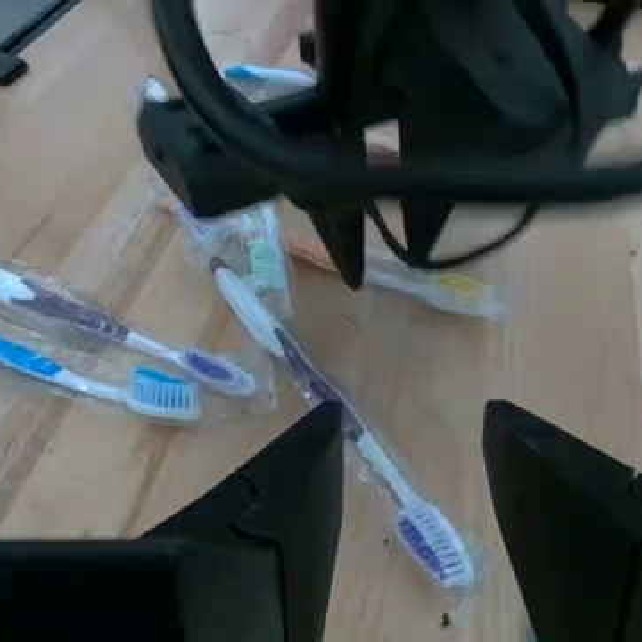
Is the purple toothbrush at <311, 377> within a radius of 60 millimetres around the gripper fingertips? no
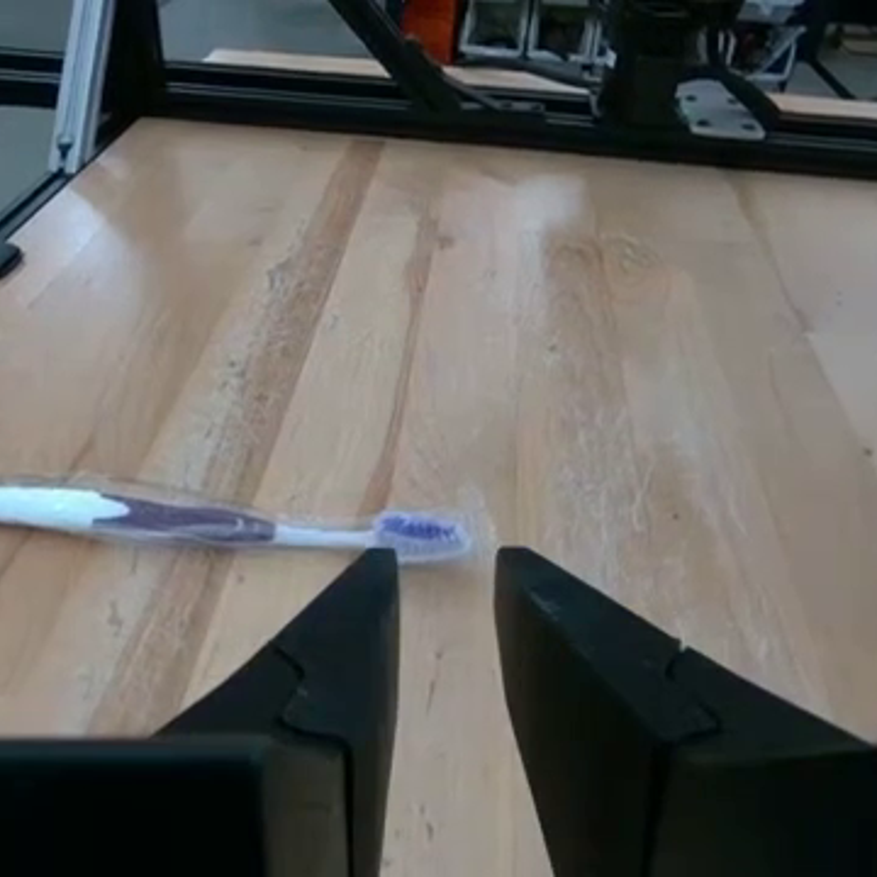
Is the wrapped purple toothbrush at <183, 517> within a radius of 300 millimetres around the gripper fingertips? yes
